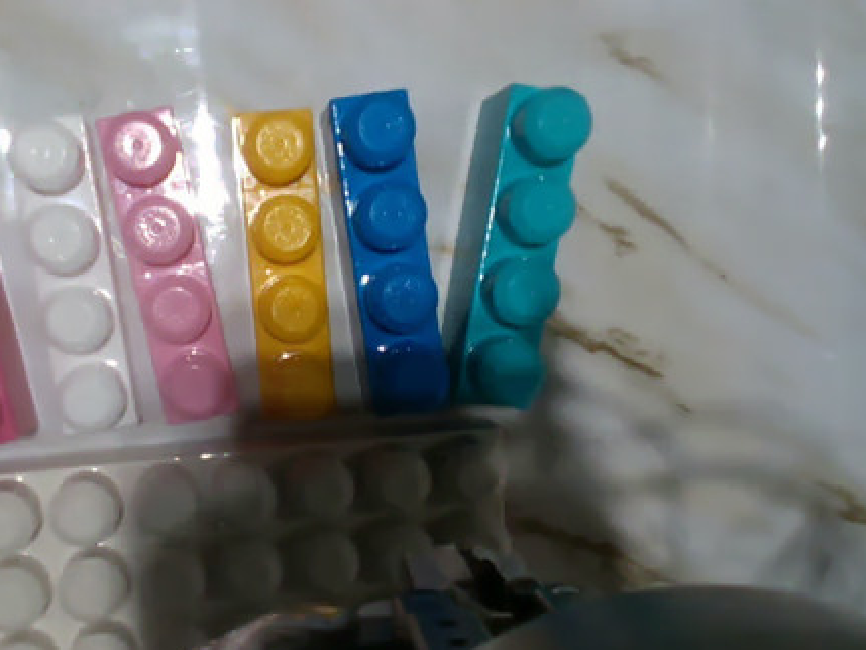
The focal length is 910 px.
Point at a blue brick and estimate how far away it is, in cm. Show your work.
Location: (372, 120)
Opposite edges: (368, 96), (411, 412)
Apparent size = √((411 - 368)² + (412 - 96)²) = 319 px
Real size ≈ 12.1 cm
Distance from the camera = focal length · real size / apparent size = 910 · 12.1 / 319 = 34.5 cm
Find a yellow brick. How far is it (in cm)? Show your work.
Location: (273, 132)
Opposite edges: (272, 111), (297, 419)
Apparent size = √((297 - 272)² + (419 - 111)²) = 309 px
Real size ≈ 12.2 cm
Distance from the camera = focal length · real size / apparent size = 910 · 12.2 / 309 = 35.9 cm
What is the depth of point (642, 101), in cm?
40.2
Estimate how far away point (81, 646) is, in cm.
37.1
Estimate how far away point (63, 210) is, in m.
0.348
